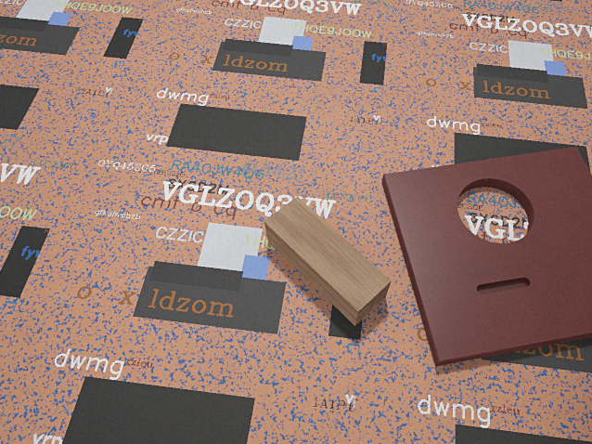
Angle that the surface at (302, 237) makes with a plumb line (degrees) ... 90
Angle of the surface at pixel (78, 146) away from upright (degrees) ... 90
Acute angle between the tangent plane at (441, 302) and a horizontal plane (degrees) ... 0
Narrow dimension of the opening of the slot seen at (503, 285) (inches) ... 0.2
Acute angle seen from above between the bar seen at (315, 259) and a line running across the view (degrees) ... 48
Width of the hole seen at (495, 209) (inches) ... 1.8
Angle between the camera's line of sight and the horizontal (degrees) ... 59
